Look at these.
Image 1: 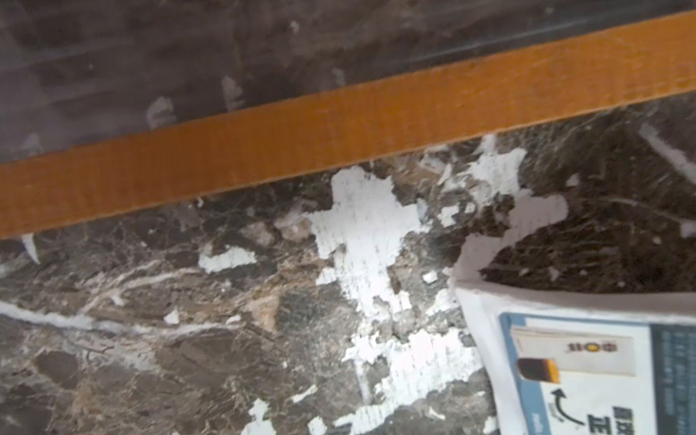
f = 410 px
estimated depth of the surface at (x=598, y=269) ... 14.6 cm
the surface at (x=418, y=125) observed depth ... 11.5 cm
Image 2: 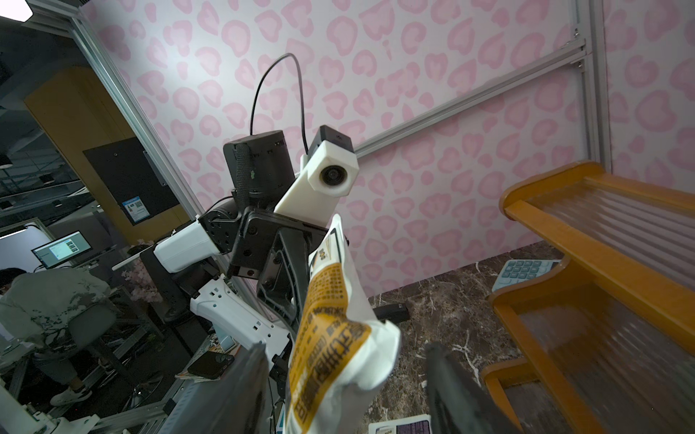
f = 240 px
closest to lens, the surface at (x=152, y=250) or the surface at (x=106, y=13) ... the surface at (x=152, y=250)
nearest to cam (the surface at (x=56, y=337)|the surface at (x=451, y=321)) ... the surface at (x=451, y=321)
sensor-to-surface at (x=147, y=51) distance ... 60.5 cm
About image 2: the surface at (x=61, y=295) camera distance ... 183.9 cm
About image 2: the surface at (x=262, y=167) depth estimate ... 24.3 cm
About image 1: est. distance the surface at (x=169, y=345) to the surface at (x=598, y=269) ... 16.5 cm
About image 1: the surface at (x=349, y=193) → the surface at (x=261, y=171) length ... 3.5 cm
